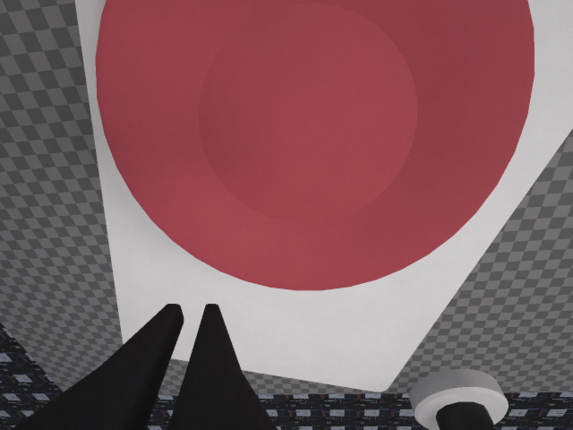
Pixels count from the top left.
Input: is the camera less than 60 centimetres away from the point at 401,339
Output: Yes.
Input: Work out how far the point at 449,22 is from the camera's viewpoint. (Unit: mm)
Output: 141 millimetres.
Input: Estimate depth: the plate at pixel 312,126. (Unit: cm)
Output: 17.8 centimetres.
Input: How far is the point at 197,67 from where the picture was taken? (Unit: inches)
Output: 6.4 inches.
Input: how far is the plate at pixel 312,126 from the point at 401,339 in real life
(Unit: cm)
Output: 21.7 centimetres.
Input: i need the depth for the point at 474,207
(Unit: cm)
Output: 18.0 centimetres.
